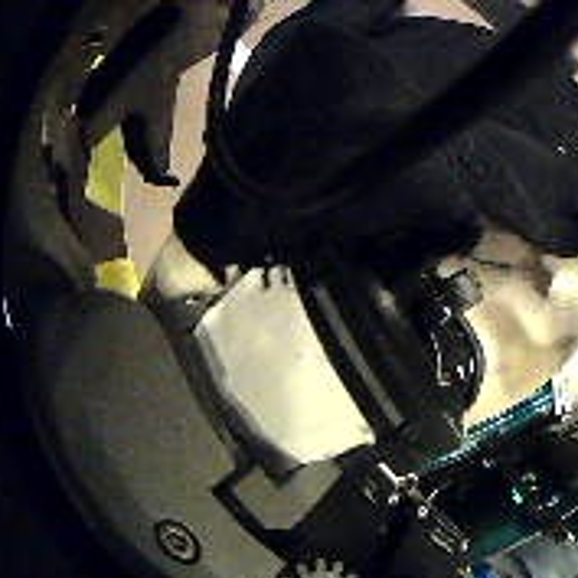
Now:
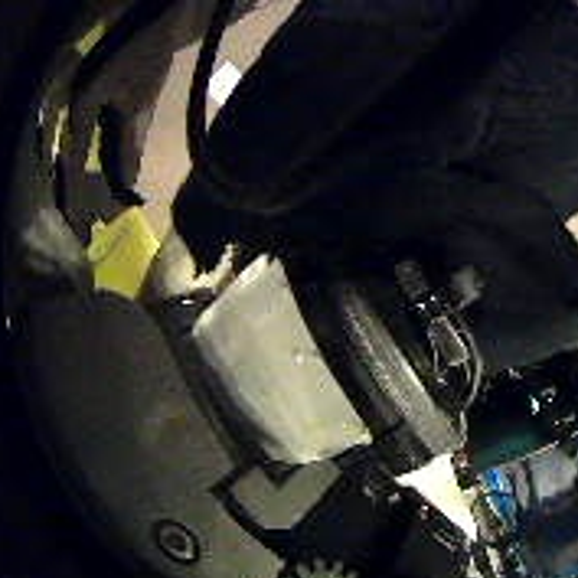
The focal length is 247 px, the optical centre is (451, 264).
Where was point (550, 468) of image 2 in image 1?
[552, 562]
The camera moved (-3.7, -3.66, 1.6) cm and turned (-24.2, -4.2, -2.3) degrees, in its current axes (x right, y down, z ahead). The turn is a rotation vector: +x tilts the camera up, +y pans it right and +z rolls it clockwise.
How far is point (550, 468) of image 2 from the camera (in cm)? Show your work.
Same point in image 1: (552, 562)
Lens distortion: too large to triangulate
Depth by eye: about 66.5 cm
